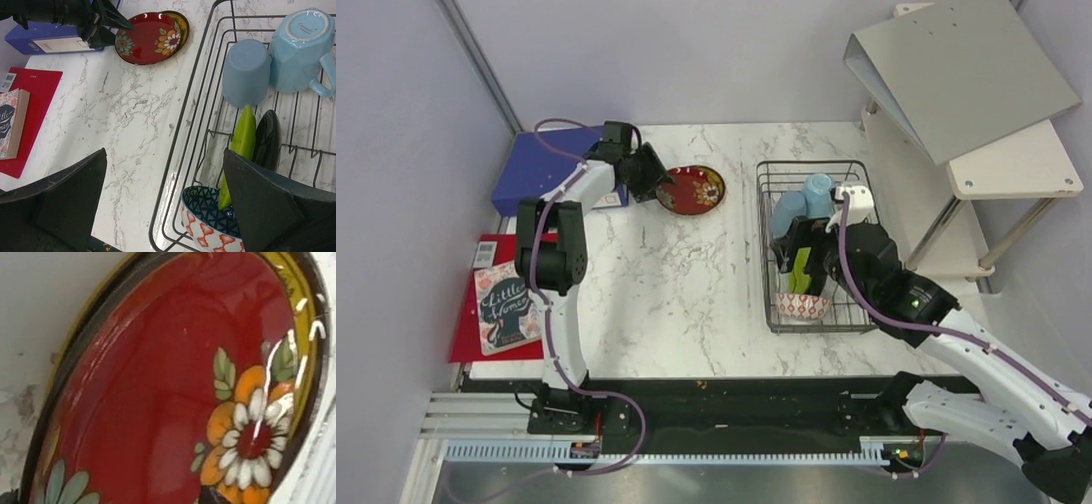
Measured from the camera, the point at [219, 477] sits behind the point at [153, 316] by 1.9 inches.
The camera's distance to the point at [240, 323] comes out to 8.2 inches.
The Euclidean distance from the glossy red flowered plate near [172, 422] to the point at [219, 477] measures 1.7 inches.
